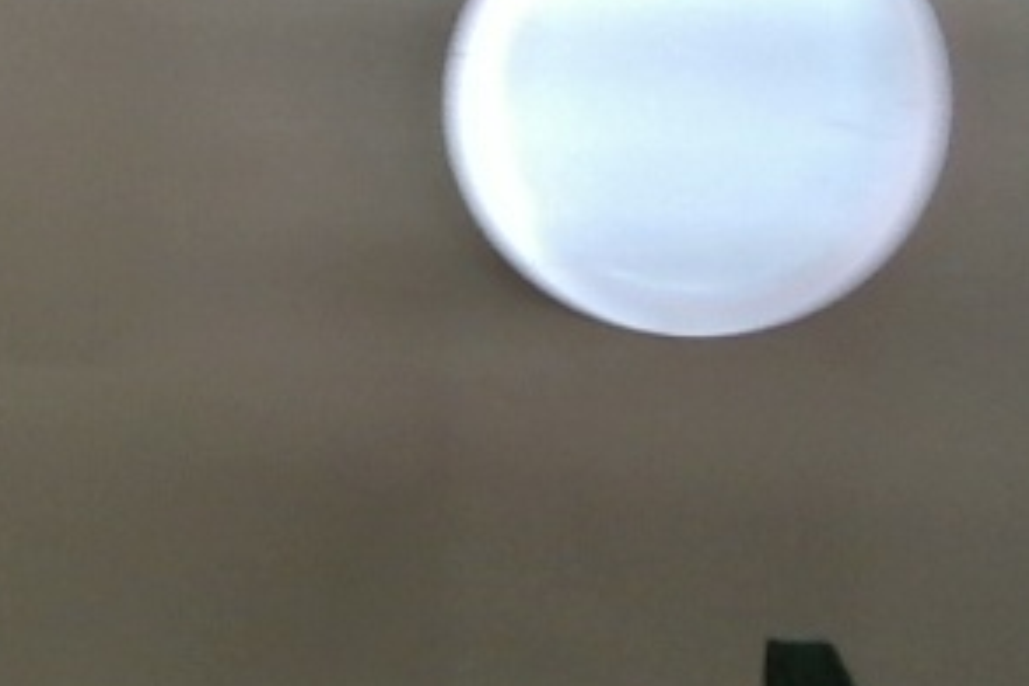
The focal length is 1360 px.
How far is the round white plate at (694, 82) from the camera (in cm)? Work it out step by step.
True size ≈ 19.1 cm
Edge pixels: (446, 101), (946, 101)
Size in the image = 946 − 446 = 500 px
Depth = focal length × true size ÷ size in the image = 1360 × 19.1 ÷ 500 = 52.0 cm
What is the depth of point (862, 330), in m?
0.554
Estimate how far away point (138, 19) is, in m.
0.566
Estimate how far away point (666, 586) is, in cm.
60.0
